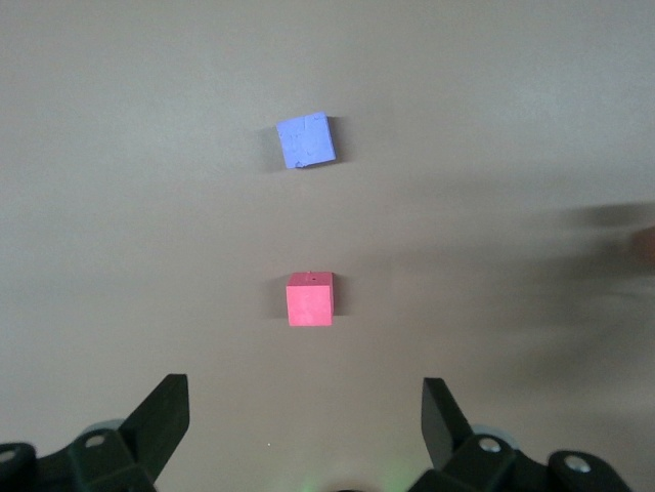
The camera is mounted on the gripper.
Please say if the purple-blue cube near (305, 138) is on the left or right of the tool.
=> Left.
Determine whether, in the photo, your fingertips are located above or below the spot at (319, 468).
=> Above.
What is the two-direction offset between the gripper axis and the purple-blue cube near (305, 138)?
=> Left 2 cm / up 17 cm.
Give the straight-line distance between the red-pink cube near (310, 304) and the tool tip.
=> 38 cm.
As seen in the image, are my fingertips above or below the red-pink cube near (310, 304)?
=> Below.
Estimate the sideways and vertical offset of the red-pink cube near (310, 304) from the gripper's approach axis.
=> Left 2 cm / down 5 cm.
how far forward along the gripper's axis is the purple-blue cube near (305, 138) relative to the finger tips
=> 34 cm.
